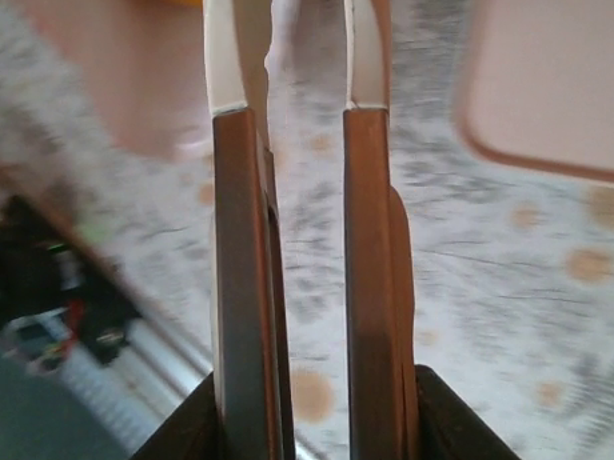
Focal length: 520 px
How much farther the point at <151, 334> is than the point at <527, 255> from the camera: 14.2 cm.
In the comparison between the flat beige tray at <601, 27> and the point at <311, 450>, the closer to the camera is the flat beige tray at <601, 27>.
The point at <579, 46> is at a depth of 29.0 cm.
The distance from the camera to the point at <122, 420> is 47.2 cm.
Of the point at <354, 339> and the point at <43, 92>, the camera is farther from the point at <43, 92>.
